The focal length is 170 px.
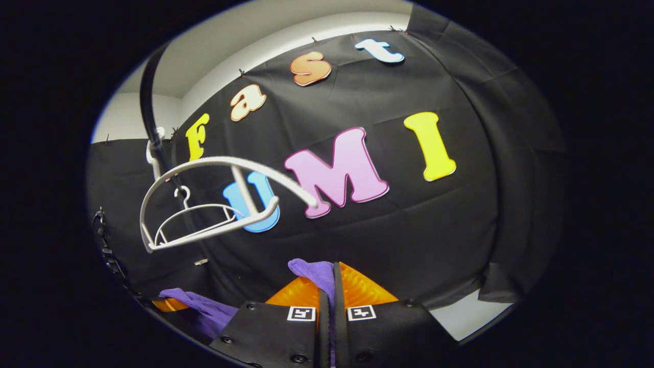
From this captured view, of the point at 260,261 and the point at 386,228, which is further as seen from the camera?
the point at 260,261

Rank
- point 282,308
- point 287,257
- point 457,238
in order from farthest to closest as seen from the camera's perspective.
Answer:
point 287,257 > point 457,238 > point 282,308

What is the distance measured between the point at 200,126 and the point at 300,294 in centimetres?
114.8

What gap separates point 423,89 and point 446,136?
25.3cm

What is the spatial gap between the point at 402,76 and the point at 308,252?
3.127 feet

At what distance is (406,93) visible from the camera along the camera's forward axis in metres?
0.495

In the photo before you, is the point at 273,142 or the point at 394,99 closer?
the point at 394,99

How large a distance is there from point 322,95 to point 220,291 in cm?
144.5

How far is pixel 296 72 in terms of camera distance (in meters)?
0.598

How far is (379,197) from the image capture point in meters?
0.545

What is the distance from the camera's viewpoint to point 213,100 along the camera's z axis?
0.710 metres

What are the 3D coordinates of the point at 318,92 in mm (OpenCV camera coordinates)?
(-43, -459, 581)

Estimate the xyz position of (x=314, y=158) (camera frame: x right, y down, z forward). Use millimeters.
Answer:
(-50, -124, 588)

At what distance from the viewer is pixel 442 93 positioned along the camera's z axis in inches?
17.72

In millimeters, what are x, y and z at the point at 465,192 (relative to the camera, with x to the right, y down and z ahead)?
(516, 20, 454)

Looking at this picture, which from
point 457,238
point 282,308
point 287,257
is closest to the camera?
point 282,308

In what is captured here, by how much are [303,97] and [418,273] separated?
99.1cm

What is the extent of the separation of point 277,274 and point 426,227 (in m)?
0.731

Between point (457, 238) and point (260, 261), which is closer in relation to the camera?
point (457, 238)

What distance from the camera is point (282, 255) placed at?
67.2cm

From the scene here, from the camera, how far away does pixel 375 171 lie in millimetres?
540

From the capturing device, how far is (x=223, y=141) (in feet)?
2.271

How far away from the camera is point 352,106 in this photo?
0.552 m
